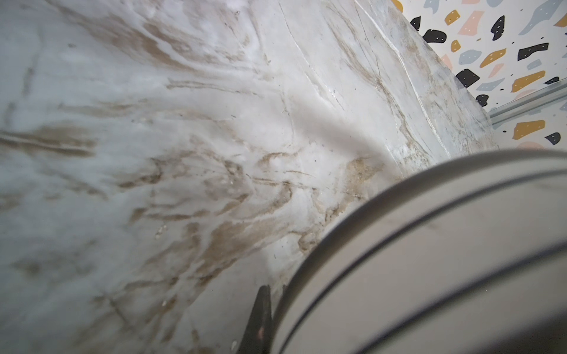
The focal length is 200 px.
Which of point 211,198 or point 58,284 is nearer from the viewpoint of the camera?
point 58,284

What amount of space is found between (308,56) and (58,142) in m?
0.174

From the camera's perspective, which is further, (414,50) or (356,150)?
(414,50)

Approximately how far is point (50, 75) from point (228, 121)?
73 millimetres

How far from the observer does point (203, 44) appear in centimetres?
12.2

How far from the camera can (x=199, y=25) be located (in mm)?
124

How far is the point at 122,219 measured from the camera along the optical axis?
0.270 feet

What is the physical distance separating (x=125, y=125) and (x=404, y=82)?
320 millimetres

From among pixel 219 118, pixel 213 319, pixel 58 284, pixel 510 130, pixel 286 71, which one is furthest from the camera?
pixel 510 130

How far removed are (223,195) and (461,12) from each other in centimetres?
53.0

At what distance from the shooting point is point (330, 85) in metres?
0.180

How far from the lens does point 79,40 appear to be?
9.0 centimetres

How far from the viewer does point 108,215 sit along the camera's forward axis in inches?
3.16

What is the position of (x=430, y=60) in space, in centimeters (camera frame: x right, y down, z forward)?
(27.3, -21.2, 36.0)

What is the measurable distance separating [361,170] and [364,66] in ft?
0.414

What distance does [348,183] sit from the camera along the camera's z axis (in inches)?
6.32

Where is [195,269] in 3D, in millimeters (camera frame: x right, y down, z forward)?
(-39, 36, 91)

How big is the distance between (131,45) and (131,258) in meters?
0.097

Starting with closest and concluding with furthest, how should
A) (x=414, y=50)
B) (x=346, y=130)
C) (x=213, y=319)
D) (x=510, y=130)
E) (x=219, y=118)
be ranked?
1. (x=213, y=319)
2. (x=219, y=118)
3. (x=346, y=130)
4. (x=414, y=50)
5. (x=510, y=130)

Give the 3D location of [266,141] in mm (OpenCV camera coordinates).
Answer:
(-9, -27, 129)

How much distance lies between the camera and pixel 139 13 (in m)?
0.107

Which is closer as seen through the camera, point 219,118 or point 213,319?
point 213,319

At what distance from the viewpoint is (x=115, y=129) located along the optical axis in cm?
8.8
